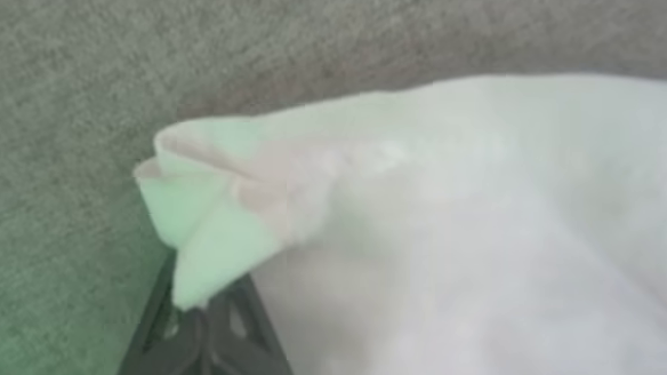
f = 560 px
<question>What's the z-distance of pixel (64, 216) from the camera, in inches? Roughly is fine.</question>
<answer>~3 inches.</answer>
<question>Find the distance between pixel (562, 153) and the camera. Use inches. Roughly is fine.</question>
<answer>~4 inches.</answer>
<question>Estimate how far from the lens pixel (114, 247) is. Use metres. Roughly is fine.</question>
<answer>~0.09 metres.</answer>
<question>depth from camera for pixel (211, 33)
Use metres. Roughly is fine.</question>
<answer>~0.09 metres.</answer>
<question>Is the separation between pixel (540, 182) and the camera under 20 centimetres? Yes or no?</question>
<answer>Yes.</answer>
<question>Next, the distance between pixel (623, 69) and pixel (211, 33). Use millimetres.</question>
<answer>~72 millimetres.</answer>
